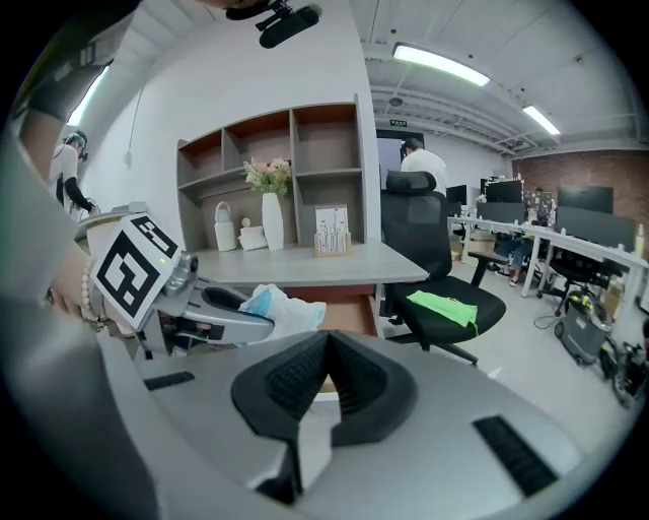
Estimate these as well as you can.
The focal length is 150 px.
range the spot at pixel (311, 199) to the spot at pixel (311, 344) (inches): 26.0
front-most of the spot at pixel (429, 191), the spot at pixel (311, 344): spot at pixel (311, 344)
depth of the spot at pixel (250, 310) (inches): 6.4
